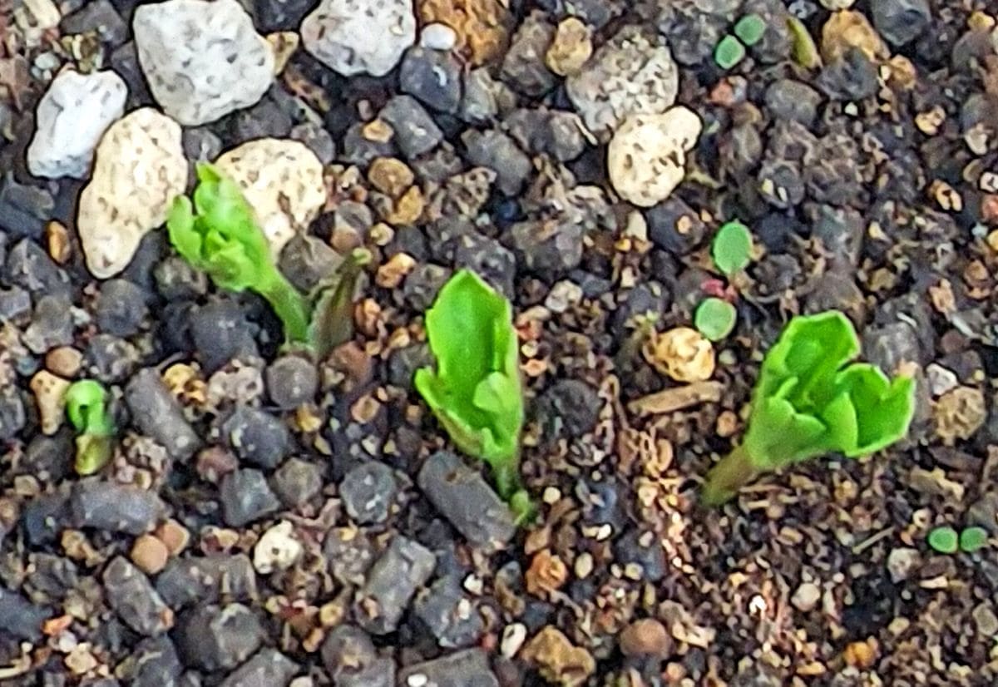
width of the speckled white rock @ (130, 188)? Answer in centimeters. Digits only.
0.7
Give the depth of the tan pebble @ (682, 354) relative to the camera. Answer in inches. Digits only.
8.0
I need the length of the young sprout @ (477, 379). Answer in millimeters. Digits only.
19
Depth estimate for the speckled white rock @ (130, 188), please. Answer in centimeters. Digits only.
20.5
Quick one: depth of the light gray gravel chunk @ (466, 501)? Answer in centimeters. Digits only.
19.8
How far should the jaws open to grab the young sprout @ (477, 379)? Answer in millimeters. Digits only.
8
